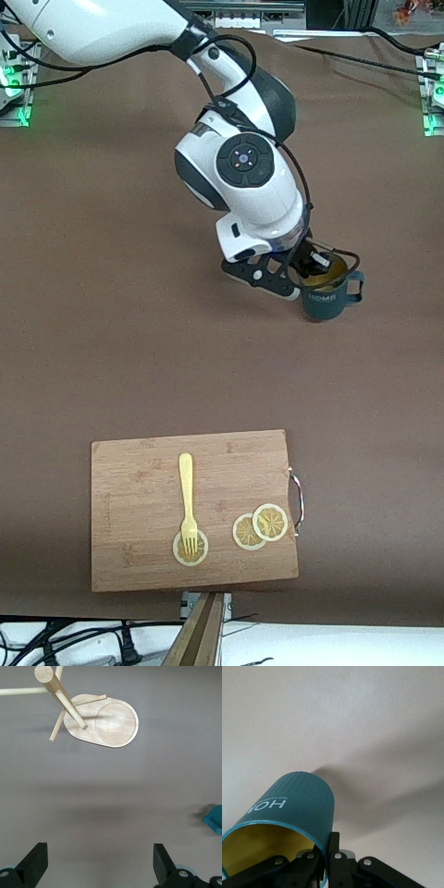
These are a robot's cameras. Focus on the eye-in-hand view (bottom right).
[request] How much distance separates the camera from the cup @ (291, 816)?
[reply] Roughly 119 mm.
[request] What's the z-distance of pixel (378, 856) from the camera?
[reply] Roughly 259 mm.
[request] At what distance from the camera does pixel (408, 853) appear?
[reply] Roughly 242 mm.
